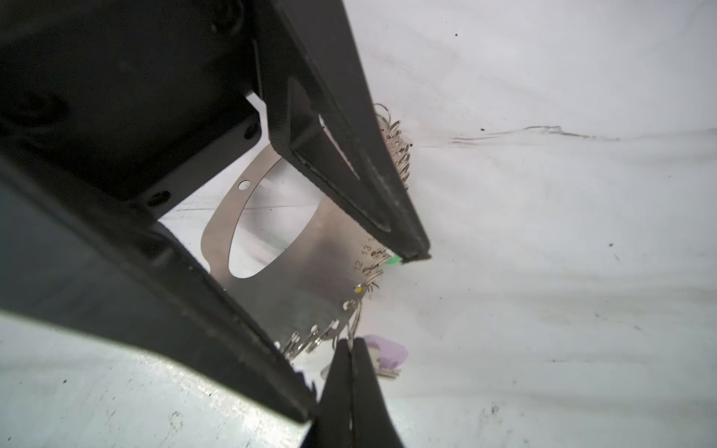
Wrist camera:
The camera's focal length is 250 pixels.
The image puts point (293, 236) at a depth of 18.9 centimeters.
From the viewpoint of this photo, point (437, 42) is 22.9 centimeters away.
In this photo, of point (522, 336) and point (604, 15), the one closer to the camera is point (522, 336).
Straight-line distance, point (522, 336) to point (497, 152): 13.1 centimeters.
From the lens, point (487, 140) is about 20.8 centimeters away.
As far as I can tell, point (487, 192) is 19.8 centimeters from the camera.
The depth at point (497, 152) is 20.6 centimeters.
